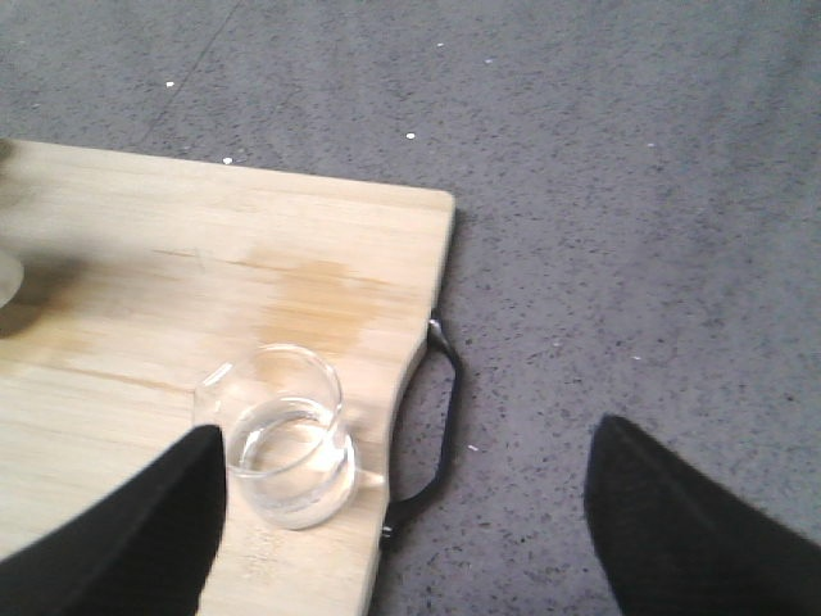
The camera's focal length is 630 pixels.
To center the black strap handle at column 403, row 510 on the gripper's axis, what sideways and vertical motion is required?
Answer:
Left: 0.004m; down: 0.096m.
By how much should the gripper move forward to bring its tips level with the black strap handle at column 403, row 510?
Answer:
Roughly 0.104m.
